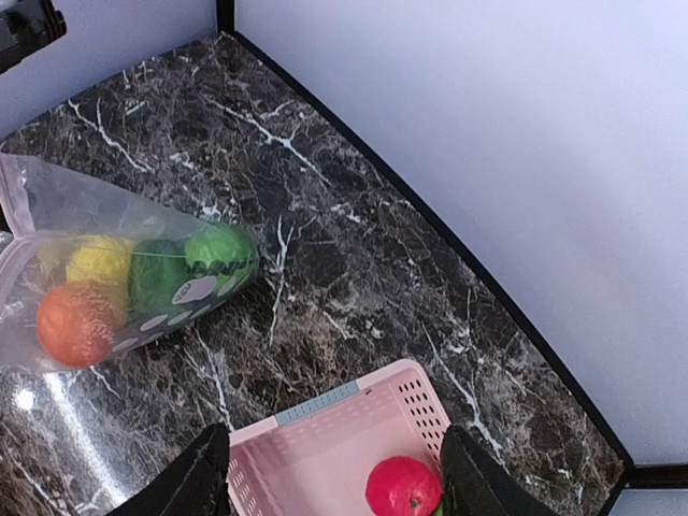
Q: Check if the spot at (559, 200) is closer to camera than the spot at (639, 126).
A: No
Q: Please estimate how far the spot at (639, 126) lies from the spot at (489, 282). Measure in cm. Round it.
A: About 30 cm
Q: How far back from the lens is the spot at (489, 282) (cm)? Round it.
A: About 49 cm
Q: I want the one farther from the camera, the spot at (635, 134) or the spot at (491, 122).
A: The spot at (491, 122)
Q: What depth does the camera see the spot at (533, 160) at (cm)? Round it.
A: About 37 cm
